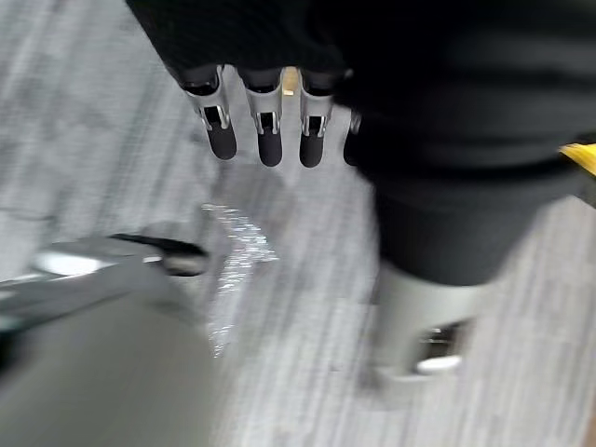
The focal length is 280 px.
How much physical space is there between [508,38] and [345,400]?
793 millimetres

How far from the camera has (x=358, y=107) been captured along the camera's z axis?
0.090m

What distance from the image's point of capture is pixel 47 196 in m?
0.555

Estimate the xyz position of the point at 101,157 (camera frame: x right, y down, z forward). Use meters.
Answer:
(-0.410, -0.148, 0.572)

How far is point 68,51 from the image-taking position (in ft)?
1.813

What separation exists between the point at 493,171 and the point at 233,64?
0.092m

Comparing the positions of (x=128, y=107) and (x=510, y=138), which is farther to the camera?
(x=128, y=107)

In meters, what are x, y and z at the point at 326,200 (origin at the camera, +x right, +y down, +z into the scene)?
(0.051, -0.073, 0.674)

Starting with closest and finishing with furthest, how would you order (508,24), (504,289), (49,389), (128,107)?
(508,24) → (49,389) → (128,107) → (504,289)

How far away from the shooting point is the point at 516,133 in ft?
0.290

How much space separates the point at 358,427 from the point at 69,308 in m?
0.742

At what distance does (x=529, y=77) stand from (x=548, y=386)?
3.902ft

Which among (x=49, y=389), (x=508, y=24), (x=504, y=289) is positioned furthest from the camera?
(x=504, y=289)

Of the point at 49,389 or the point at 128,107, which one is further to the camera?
the point at 128,107

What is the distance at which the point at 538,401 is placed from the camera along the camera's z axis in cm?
86.5

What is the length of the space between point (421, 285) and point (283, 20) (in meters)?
0.145

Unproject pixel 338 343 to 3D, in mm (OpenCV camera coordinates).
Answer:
(83, 276, 693)

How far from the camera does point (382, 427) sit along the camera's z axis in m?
0.734

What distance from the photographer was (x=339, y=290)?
27.03 inches

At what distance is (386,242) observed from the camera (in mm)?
153

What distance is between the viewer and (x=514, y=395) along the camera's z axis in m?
0.834

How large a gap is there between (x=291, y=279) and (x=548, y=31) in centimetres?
61.2

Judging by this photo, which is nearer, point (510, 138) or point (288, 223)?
point (510, 138)
